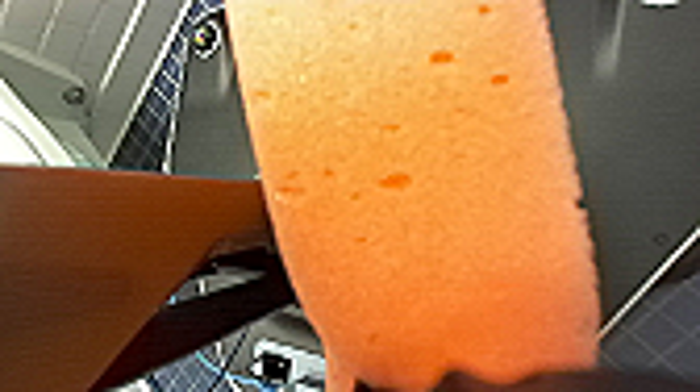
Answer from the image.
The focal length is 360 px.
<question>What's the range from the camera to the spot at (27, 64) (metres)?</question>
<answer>0.788 metres</answer>
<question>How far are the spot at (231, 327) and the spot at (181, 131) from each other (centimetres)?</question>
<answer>46.3 centimetres</answer>
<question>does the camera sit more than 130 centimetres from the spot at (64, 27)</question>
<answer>no</answer>
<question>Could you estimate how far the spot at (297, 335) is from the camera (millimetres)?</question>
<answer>437 millimetres</answer>
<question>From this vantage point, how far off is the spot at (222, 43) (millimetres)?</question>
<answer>535 millimetres</answer>
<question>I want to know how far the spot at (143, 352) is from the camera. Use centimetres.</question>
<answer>13.4 centimetres</answer>
